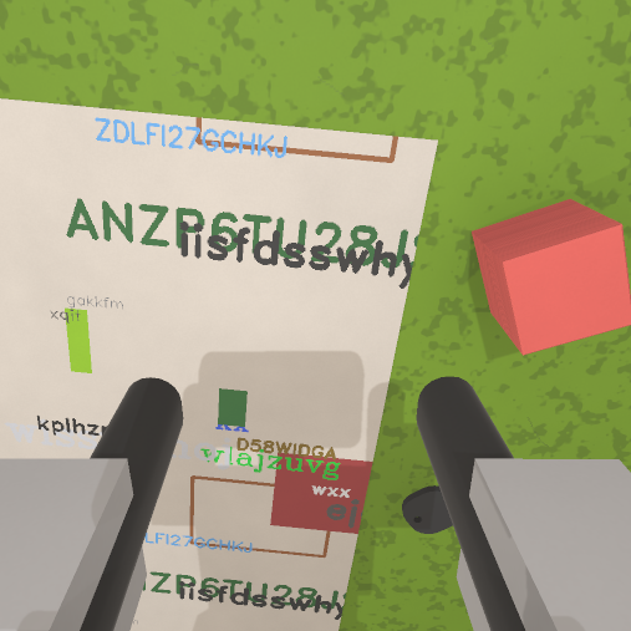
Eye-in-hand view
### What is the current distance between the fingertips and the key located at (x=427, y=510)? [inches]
6 in in a straight line.

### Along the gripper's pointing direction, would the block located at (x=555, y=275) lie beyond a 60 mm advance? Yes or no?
no

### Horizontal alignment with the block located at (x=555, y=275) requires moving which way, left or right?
I'm going with right.

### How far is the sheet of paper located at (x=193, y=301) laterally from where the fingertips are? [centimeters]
4 cm to the left, more or less.

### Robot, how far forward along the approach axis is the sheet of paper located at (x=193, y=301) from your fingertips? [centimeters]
The sheet of paper located at (x=193, y=301) is 8 cm ahead.

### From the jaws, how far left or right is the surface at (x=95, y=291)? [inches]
It comes to 3 in to the left.

